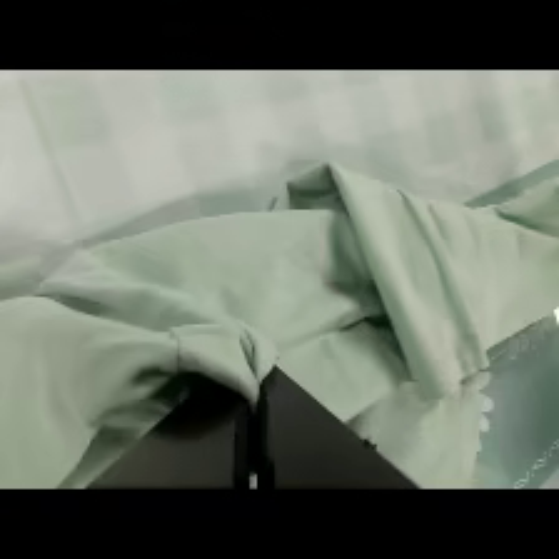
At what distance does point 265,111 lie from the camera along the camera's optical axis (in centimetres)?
39.6

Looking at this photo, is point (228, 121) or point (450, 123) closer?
point (228, 121)

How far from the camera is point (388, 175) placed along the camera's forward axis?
1.511 ft

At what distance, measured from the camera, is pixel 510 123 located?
562mm

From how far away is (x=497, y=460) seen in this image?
503mm

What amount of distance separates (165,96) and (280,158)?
0.289 ft

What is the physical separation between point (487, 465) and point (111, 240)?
362 millimetres

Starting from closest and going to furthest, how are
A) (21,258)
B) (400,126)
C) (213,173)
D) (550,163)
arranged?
(21,258), (213,173), (400,126), (550,163)

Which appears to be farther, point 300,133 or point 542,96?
point 542,96

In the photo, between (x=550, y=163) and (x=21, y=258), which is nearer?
(x=21, y=258)

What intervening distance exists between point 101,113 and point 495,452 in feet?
1.336

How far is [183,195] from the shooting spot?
0.352m

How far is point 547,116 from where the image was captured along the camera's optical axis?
605mm

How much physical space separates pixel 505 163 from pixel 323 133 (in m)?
0.217

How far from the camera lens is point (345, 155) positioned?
43.8 cm

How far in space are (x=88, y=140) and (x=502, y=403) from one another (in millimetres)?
399

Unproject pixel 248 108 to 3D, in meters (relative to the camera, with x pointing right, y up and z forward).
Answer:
(-0.008, 0.117, 0.388)

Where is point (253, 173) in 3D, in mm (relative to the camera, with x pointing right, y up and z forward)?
(-4, 74, 385)

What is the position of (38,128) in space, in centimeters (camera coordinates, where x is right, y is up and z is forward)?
(-11.4, 8.3, 30.7)

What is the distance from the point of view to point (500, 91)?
0.558 meters

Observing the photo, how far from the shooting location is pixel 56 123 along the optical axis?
313 millimetres

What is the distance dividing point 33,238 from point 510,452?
0.426 m

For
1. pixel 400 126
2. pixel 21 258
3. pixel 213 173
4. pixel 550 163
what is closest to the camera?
pixel 21 258
